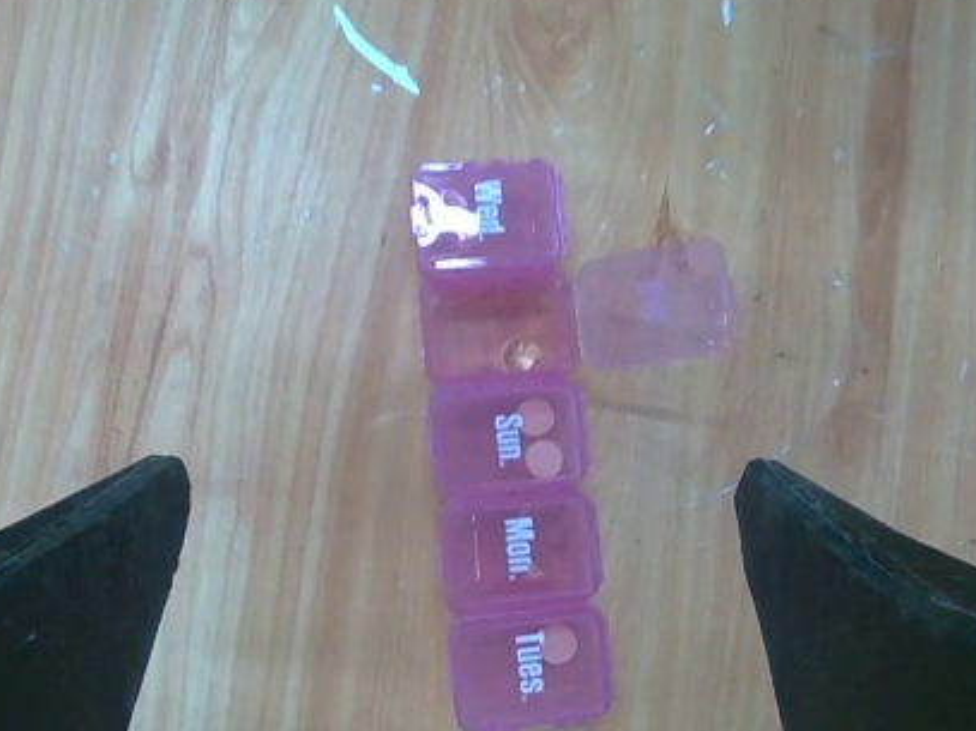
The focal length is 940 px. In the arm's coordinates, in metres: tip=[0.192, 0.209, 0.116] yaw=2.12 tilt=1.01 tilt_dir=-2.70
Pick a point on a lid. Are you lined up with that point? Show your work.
Lid: pixel (531, 672)
Going straight down, the gripper lands at: (414, 484)
Gap right in the picture ~ 0.028 m
Gap up in the picture ~ -0.045 m
Picture right, in the arm's axes = (cos(yaw), sin(yaw)) = (cos(2.12), sin(2.12)) = (-0.522, 0.853)
Picture up, in the arm's axes = (-sin(yaw), cos(yaw)) = (-0.853, -0.522)
Move = gap right * picture right + gap up * picture up = 0.028 * (-0.522, 0.853) + (-0.045) * (-0.853, -0.522) = (0.024, 0.047) m
New position = tip + move = (0.192, 0.209) + (0.024, 0.047) = (0.216, 0.256) m
Length of the move = sqrt(0.024**2 + 0.047**2) = 0.053 m
Lined up (within 0.02 m)? 0.053 >= 0.02, so no
